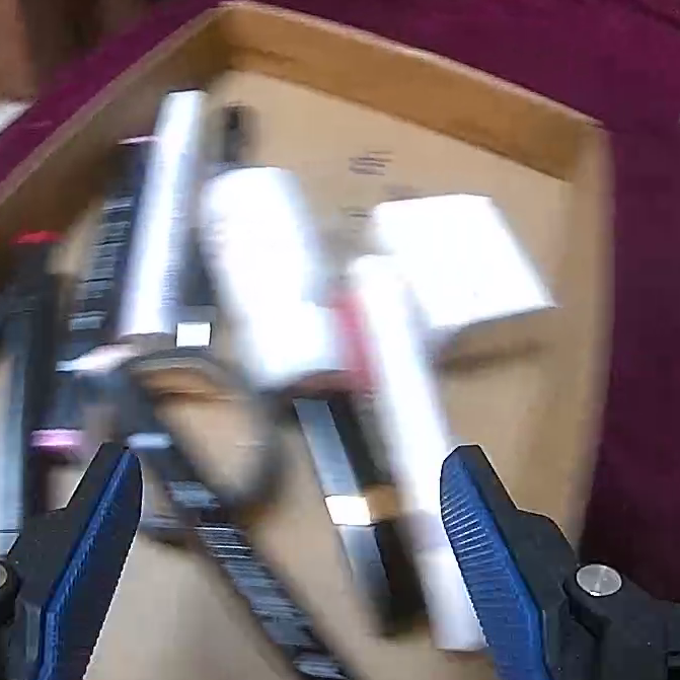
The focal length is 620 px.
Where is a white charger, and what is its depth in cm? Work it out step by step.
Location: (462, 252)
Endpoints: (425, 198), (504, 350)
Apparent size = sqrt((504 - 425)^2 + (350 - 198)^2) = 171 px
True size: about 6.4 cm
Distance from the camera = focal length * true size / apparent size = 620 * 6.4 / 171 = 23.2 cm
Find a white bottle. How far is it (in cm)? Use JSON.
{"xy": [270, 283], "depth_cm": 19.5}
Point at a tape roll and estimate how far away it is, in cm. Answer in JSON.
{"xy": [199, 404], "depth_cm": 20.1}
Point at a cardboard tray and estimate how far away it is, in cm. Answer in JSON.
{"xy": [401, 70], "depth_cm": 29.3}
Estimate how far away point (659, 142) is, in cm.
32.8
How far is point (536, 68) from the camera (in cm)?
36.1
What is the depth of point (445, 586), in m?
0.15
